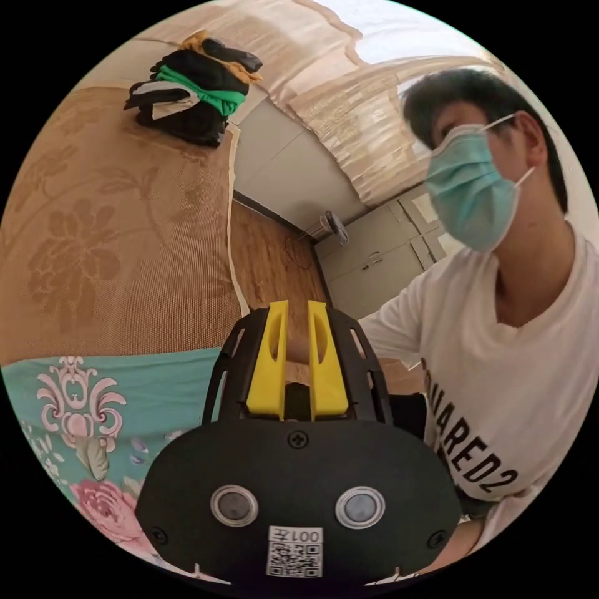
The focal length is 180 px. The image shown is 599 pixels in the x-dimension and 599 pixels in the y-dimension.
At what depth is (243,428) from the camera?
4.8 cm

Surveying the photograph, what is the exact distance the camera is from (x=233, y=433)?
4.6 centimetres

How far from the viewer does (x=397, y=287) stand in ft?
5.379

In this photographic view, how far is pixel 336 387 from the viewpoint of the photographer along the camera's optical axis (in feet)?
0.227

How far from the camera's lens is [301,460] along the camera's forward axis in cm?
4.1

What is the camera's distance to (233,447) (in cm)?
4.3

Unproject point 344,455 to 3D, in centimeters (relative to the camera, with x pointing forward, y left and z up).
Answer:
(4.2, -1.3, -4.7)

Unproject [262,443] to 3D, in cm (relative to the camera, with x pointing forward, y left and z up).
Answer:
(4.5, 1.3, -4.5)

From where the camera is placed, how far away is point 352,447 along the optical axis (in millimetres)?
44

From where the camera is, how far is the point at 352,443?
0.045 m

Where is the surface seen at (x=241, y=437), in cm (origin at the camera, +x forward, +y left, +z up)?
(4.6, 2.1, -4.4)

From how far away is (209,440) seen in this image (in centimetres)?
4.3
